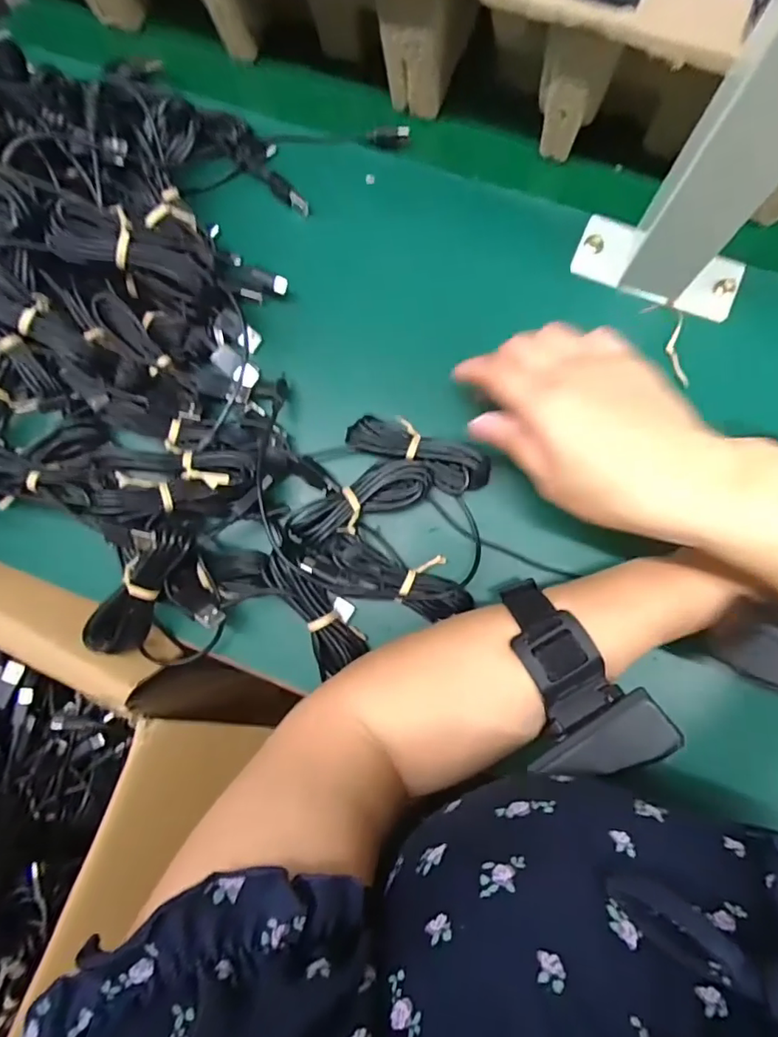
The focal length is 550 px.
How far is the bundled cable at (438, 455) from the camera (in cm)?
34.3
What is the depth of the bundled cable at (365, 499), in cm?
33.9
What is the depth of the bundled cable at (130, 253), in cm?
31.3
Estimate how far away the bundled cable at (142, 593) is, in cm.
31.4
